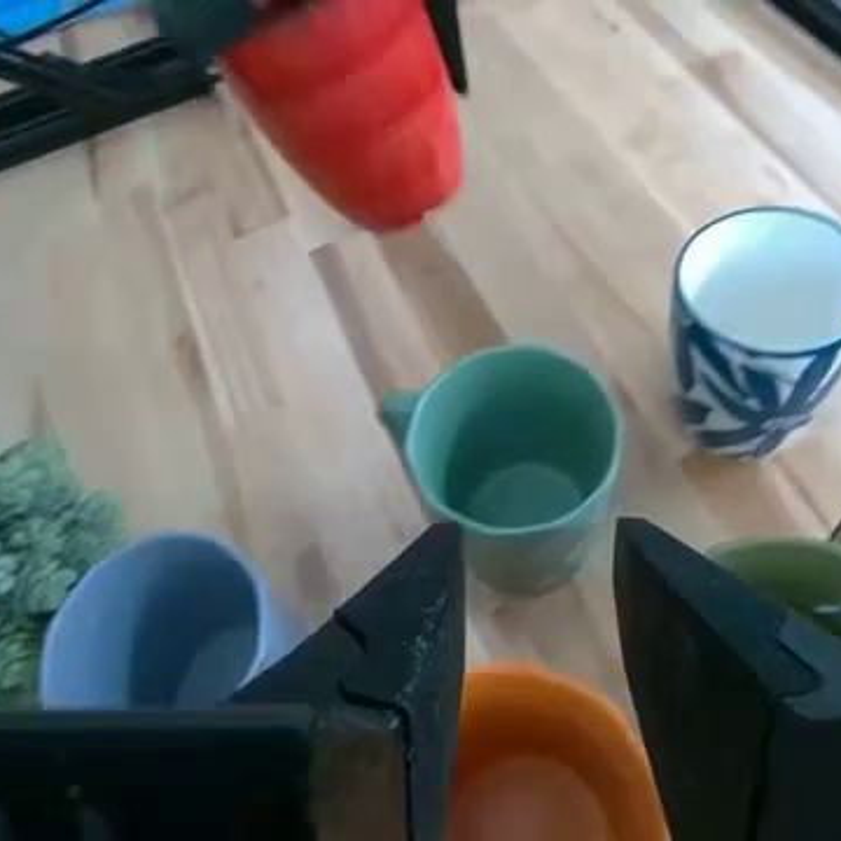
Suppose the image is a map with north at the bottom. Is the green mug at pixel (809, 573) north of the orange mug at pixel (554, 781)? No
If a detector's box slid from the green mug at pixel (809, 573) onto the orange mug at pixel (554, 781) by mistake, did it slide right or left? Left
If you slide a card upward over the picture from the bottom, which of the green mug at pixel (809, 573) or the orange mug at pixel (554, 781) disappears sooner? The orange mug
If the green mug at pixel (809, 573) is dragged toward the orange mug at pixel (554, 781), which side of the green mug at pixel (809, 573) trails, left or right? Right
